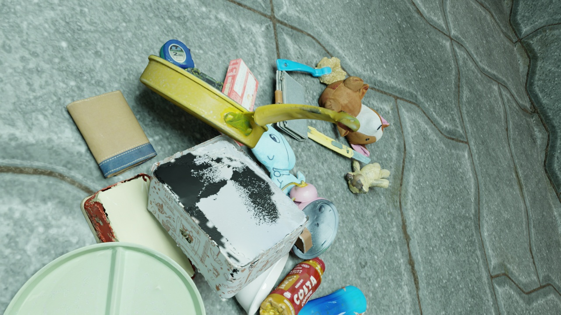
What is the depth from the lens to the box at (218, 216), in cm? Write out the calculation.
Edge pixels: (173, 154), (267, 269)
Real span parallel to the image plane ≈ 21.0 cm
Span in the image = √((267 - 173)² + (269 - 154)²) = 149 px
Focal length ≈ 400 px
Depth = focal length · real span / span in the image = 400 · 21.0 / 149 = 56.4 cm
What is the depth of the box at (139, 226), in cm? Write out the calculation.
Edge pixels: (140, 173), (190, 276)
Real span parallel to the image plane ≈ 15.7 cm
Span in the image = √((190 - 140)² + (276 - 173)²) = 114 px
Depth = focal length · real span / span in the image = 400 · 15.7 / 114 = 55.1 cm
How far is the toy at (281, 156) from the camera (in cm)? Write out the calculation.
Edge pixels: (267, 125), (305, 178)
Real span parallel to the image plane ≈ 12.7 cm
Span in the image = √((305 - 267)² + (178 - 125)²) = 65 px
Depth = focal length · real span / span in the image = 400 · 12.7 / 65 = 78.2 cm
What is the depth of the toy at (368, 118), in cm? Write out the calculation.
Edge pixels: (323, 90), (369, 154)
Real span parallel to the image plane ≈ 18.9 cm
Span in the image = √((369 - 323)² + (154 - 90)²) = 79 px
Depth = focal length · real span / span in the image = 400 · 18.9 / 79 = 95.7 cm
